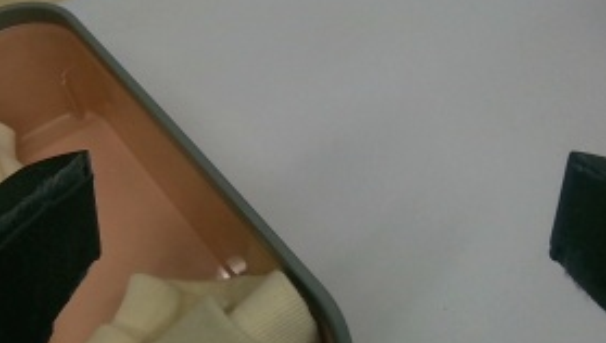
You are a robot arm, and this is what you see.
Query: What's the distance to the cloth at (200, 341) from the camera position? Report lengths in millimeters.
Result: 154
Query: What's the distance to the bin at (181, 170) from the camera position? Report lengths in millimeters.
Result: 224
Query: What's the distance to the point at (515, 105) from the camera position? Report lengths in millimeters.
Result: 329
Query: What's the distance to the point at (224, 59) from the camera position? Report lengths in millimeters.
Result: 349
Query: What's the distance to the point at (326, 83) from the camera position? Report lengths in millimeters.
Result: 338
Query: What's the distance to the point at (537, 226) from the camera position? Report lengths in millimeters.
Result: 281
